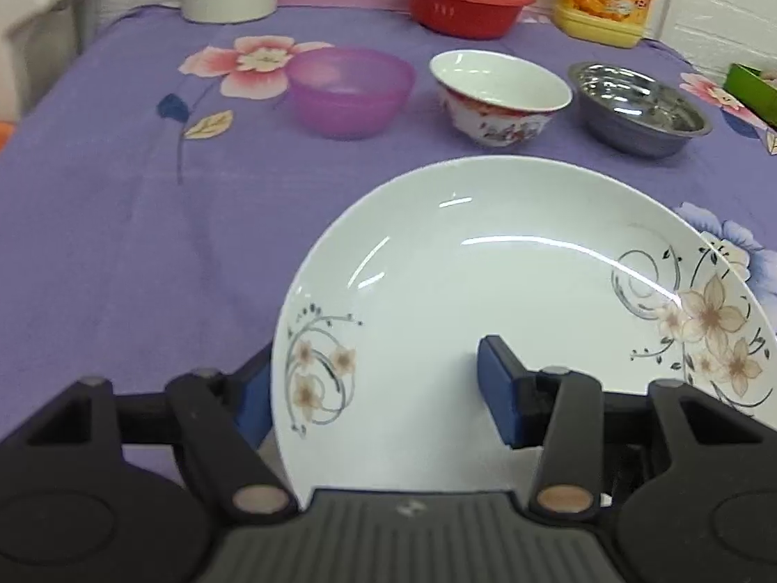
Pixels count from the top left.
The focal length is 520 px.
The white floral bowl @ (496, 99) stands 4.9 cm high.
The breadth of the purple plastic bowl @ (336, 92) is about 8.5 cm.
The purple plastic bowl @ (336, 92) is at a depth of 34.1 cm.
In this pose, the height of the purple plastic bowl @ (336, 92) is 4.1 cm.
